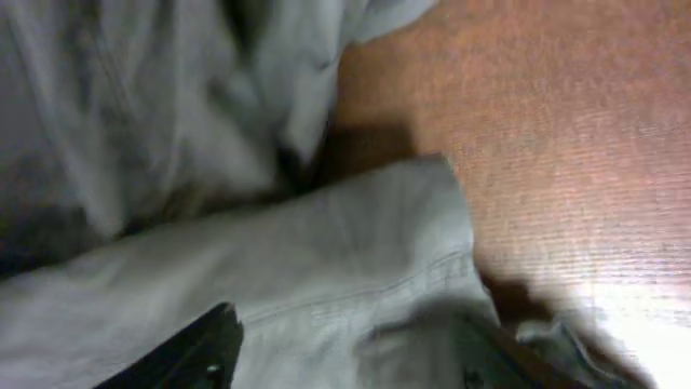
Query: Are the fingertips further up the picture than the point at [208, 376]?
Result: Yes.
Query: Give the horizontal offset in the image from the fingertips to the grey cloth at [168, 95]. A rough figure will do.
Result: Close to 6 centimeters to the left.
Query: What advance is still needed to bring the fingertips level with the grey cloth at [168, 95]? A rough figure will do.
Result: Something like 5 centimeters.
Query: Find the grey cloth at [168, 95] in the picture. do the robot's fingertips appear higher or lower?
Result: The robot's fingertips are lower in the picture.
